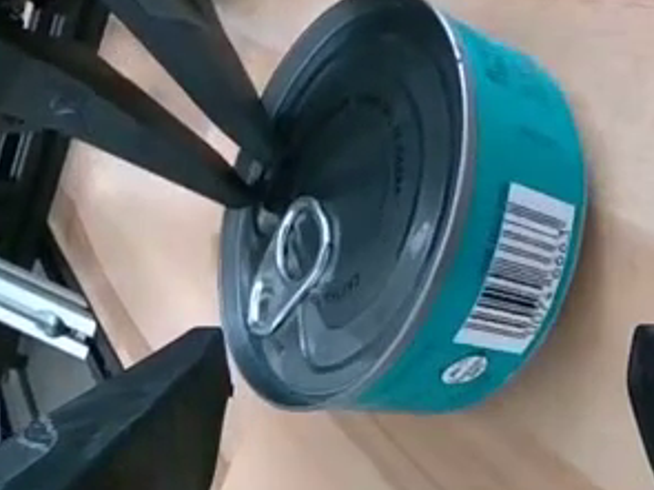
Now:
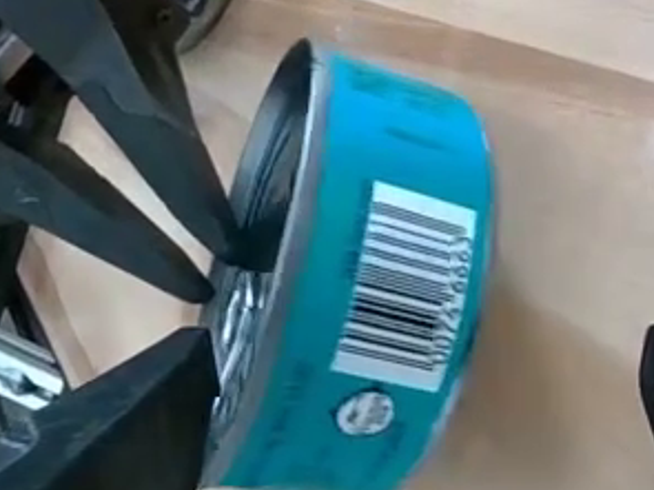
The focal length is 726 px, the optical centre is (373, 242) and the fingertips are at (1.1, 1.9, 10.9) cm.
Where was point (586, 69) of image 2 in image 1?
out of view
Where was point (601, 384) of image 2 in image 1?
[639, 272]
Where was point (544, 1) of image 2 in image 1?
out of view
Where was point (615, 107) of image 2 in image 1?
out of view
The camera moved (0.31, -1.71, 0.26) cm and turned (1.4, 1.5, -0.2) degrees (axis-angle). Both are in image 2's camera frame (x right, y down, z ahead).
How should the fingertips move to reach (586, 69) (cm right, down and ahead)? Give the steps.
Same point in image 1: out of view, so can't triangulate
Depth ≈ 14.3 cm
Right of the camera = (x - centre x) * depth / focal length = (586 - 373) * 14.3 / 726 = 4.2 cm
Down from the camera = (y - centre y) * depth / focal length = (69 - 242) * 14.3 / 726 = -3.4 cm
From the fingertips = (right, down, depth) - fingertips = (4.2, -3.4, 14.3) - (1.1, 1.9, 10.9) = (3.1, -5.3, 3.4) cm
If I closed now, would that point be between the fingertips? no
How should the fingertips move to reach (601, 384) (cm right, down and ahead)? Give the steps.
Same point in image 1: (639, 272)
Lens distortion: small
Corrected for the turn = (639, 272) rotated by (-1.4, -1.5, 0.2) degrees = (618, 290)
Parallax in y = 290 - 384 = -94 px
Pixels from centre = 290 - 242 = 48 px
Depth = (focal length * move down - pixels from centre * move ahead) / parallax = (726 * (-1.71) - 48 * 0.26) / (-94) = (-1241.46 - 12.48) / (-94) = -1253.94 / (-94) = 13.3 cm
Right of the camera = (x - centre x) * depth / focal length = (601 - 373) * 13.3 / 726 = 4.2 cm
Down from the camera = (y - centre y) * depth / focal length = (384 - 242) * 13.3 / 726 = 2.6 cm
From the fingertips = (right, down, depth) - fingertips = (4.2, 2.6, 13.3) - (1.1, 1.9, 10.9) = (3.1, 0.7, 2.4) cm
If I closed now, would that point be between the fingertips? no
